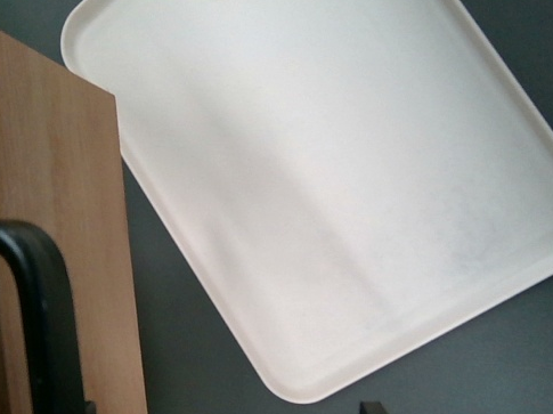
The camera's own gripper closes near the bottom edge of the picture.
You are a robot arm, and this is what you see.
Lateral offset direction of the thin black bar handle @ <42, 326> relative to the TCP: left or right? left
